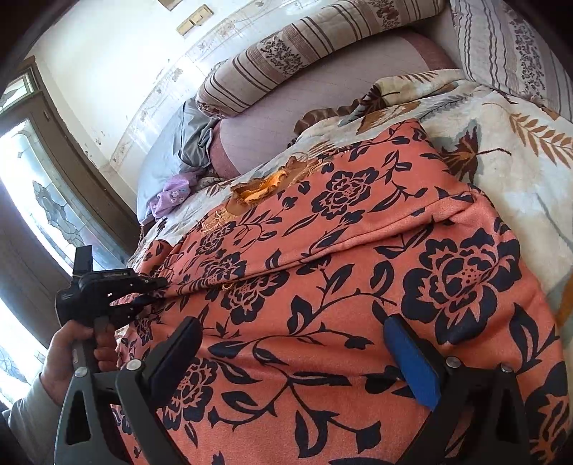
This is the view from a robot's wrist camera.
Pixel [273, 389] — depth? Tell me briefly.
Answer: Looks like 10.2 cm.
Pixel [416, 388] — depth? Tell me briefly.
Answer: Looks like 6.3 cm.
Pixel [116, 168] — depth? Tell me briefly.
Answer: Looks like 99.7 cm.
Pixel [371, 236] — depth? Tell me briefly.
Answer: Looks like 14.4 cm.
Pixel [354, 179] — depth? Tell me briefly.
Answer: Looks like 21.3 cm.
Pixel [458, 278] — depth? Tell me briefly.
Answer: Looks like 9.2 cm.
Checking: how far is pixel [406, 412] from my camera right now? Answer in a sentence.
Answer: Pixel [406, 412] sits about 6.4 cm away.
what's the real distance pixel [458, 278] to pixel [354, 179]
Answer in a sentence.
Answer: It comes to 15.2 cm.
